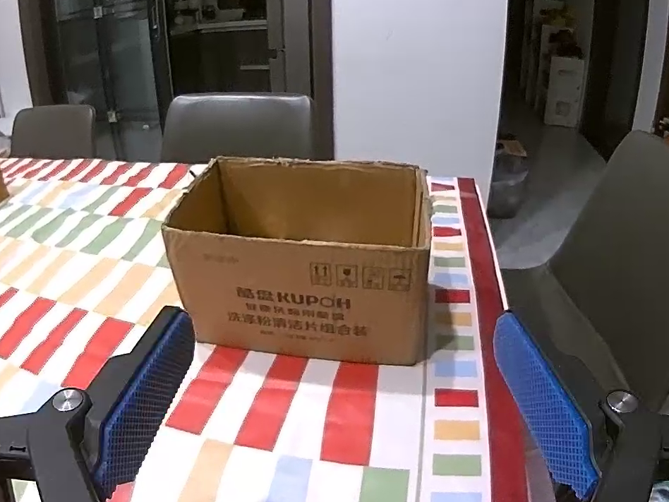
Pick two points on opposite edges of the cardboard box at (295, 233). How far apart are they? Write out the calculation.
Physical size ≈ 20.2 cm
Edge pixels: (291, 354), (299, 161)
Apparent size = √((299 - 291)² + (354 - 161)²) = 193 px
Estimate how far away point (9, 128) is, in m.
1.754
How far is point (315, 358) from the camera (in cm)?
40.9
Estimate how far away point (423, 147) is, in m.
1.565
